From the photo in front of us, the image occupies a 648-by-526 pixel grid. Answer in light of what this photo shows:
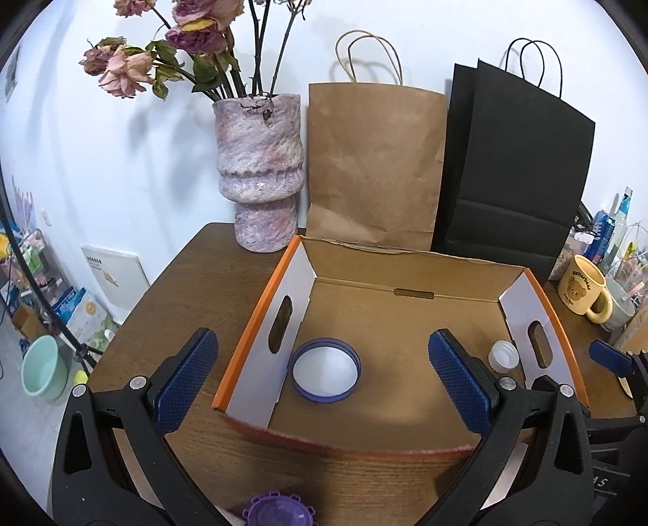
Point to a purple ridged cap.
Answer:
(279, 511)

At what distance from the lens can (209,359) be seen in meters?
0.09

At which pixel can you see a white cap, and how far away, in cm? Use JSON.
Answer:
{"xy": [503, 355], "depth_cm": 21.2}

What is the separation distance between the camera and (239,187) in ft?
1.01

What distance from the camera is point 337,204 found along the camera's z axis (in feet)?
1.25

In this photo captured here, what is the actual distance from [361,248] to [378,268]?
3.7 cm

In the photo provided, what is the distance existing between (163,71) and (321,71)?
0.768ft

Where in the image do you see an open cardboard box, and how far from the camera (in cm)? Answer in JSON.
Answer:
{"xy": [400, 259], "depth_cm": 29.6}

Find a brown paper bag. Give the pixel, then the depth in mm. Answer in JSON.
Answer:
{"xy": [368, 161], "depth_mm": 330}

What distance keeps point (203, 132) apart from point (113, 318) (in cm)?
115.7

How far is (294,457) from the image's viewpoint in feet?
0.51

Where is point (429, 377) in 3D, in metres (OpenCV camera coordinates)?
(0.110, 0.125, 0.219)

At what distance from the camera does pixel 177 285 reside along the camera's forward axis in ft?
1.05

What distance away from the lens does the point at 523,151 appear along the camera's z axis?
233 millimetres

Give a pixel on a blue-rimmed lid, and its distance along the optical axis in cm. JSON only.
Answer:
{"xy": [325, 368], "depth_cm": 22.8}

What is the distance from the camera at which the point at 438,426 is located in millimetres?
174

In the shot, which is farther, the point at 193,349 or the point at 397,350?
the point at 397,350

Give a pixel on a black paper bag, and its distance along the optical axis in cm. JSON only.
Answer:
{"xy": [514, 173], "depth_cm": 25.2}

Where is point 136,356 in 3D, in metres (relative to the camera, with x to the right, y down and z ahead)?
(-0.218, 0.118, 0.216)

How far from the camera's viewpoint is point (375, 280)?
32.1 cm

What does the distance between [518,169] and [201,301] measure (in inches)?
18.37

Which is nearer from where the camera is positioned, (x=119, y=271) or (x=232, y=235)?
(x=232, y=235)

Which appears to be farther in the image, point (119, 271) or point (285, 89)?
point (119, 271)
